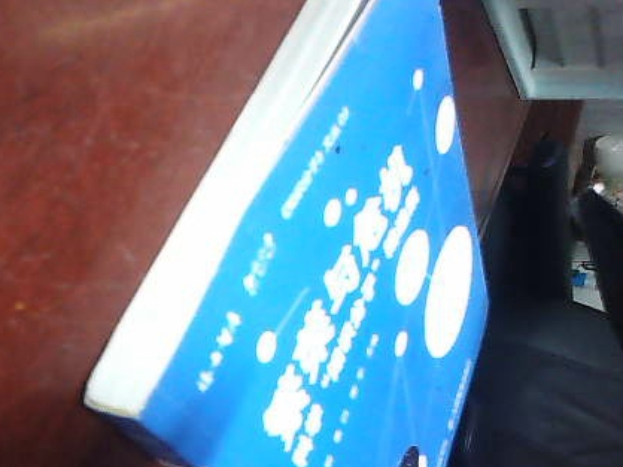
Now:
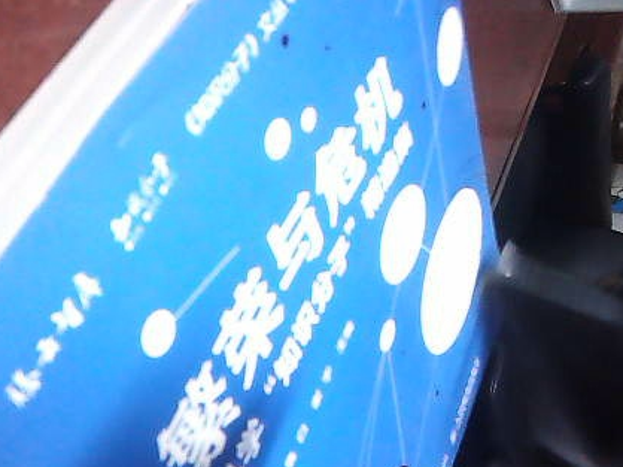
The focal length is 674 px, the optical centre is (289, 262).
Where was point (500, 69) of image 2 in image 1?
[480, 141]
